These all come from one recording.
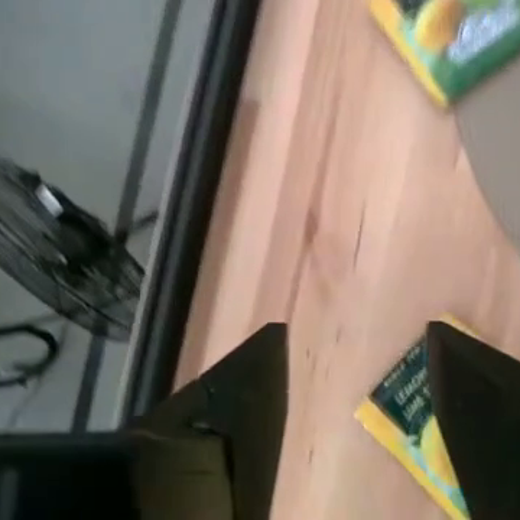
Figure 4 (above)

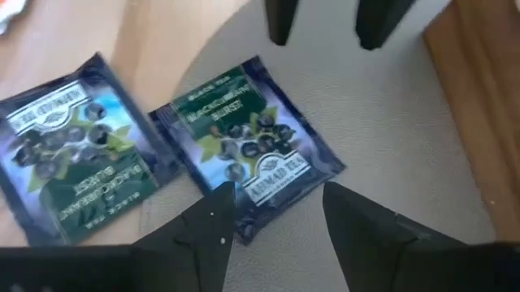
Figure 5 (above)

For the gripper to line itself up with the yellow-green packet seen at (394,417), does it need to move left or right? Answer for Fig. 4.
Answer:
right
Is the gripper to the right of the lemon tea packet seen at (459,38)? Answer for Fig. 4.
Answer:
no
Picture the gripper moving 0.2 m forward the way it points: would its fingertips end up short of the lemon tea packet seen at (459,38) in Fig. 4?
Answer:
no
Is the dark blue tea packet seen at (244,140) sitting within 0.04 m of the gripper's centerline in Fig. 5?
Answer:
yes
